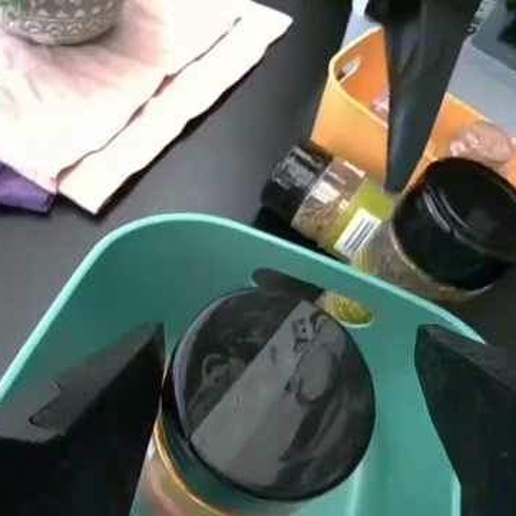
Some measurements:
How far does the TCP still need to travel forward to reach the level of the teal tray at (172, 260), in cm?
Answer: Roughly 5.8 centimeters.
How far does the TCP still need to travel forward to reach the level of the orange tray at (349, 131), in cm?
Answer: Roughly 17.0 centimeters.
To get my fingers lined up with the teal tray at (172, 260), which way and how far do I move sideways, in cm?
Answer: I'd say 3.3 centimeters to the left.
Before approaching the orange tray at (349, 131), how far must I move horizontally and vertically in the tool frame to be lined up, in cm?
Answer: Move 5.2 centimeters to the right and 3.7 centimeters up.
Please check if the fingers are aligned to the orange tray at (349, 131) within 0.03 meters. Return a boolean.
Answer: false
